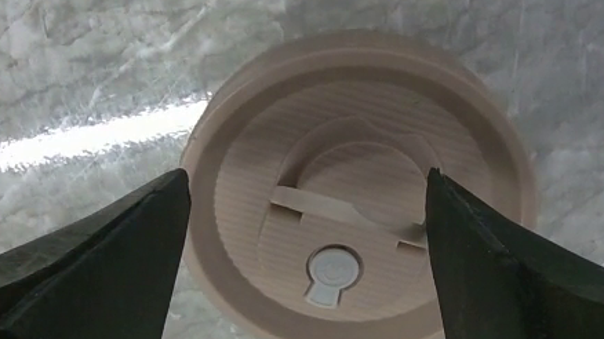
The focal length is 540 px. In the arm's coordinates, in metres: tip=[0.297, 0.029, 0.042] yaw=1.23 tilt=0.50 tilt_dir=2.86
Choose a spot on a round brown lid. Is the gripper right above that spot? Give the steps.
Round brown lid: at (315, 148)
Spot straight below the gripper: (307, 160)
Gap right in the image ≈ 0.002 m
Gap up in the image ≈ 0.004 m
Image right, in the arm's axes = (cos(yaw), sin(yaw)) = (cos(1.23), sin(1.23)) = (0.334, 0.942)
Image up, in the arm's axes = (-sin(yaw), cos(yaw)) = (-0.942, 0.334)
Move = gap right * image right + gap up * image up = 0.002 * (0.334, 0.942) + 0.004 * (-0.942, 0.334) = (-0.003, 0.003) m
Target = tip + move = (0.297, 0.029) + (-0.003, 0.003) = (0.294, 0.032) m
Length of the move = sqrt((-0.003)^2 + 0.003^2) = 0.004 m
Lined up (within 0.02 m)? 0.004 < 0.02, so yes
